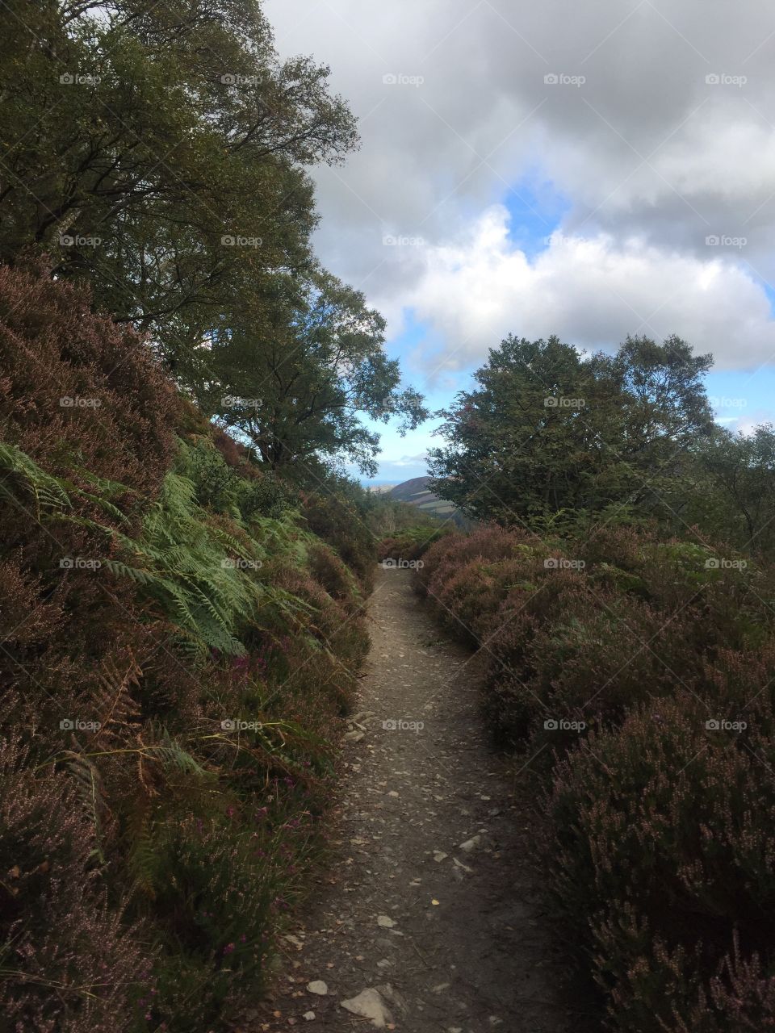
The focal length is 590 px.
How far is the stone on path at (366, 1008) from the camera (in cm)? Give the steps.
Edge pixels: (363, 989), (384, 1027)
Actual size ≈ 20.7 cm
Size in pixels = √((384 - 363)² + (1027 - 989)²) = 43 px
Distance = focal length · actual size / size in pixels = 590 · 20.7 / 43 = 284.0 cm
